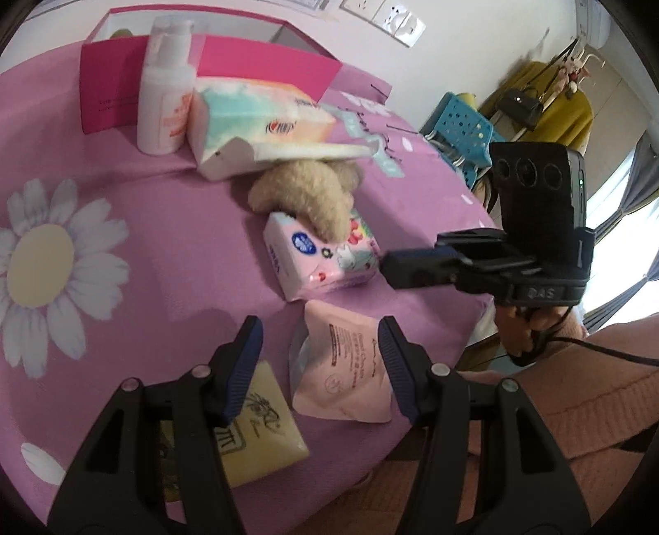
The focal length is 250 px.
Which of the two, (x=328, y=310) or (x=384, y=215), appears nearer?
(x=328, y=310)

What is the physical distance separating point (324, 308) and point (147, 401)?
0.345 feet

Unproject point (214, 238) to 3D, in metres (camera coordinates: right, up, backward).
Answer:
(-0.068, 0.013, -0.154)

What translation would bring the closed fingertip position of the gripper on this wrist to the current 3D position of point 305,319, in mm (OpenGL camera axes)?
(-7, 1, -9)

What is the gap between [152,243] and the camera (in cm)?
13.1

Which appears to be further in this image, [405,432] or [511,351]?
[511,351]

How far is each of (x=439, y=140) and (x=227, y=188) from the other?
2.981 ft

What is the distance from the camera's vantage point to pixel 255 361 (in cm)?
9.9

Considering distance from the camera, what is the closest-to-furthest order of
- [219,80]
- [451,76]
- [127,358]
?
[127,358] → [219,80] → [451,76]

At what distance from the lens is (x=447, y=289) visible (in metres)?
0.24

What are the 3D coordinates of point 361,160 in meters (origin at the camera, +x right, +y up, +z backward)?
(0.052, 0.124, -0.300)

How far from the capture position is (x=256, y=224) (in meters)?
0.18

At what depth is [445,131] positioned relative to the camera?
0.77 m

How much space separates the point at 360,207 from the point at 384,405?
180mm

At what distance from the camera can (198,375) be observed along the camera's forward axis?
71 millimetres

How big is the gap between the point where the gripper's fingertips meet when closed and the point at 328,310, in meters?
0.01

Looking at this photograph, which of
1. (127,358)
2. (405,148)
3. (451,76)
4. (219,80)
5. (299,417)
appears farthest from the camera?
(451,76)

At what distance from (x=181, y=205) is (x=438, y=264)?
171mm

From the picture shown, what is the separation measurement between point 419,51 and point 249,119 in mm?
642

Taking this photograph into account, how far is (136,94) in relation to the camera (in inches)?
5.70

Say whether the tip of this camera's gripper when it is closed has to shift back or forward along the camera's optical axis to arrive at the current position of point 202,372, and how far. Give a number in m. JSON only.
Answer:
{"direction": "back", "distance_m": 0.057}

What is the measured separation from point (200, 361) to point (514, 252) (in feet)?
0.73

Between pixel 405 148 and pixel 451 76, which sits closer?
pixel 405 148

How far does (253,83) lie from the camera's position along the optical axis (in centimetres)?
18.3

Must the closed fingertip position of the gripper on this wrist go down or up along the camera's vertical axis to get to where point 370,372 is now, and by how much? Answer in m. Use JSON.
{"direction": "down", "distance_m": 0.034}

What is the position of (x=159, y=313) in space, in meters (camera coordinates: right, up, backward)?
(-0.086, -0.029, -0.114)

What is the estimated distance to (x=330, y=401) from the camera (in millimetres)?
125
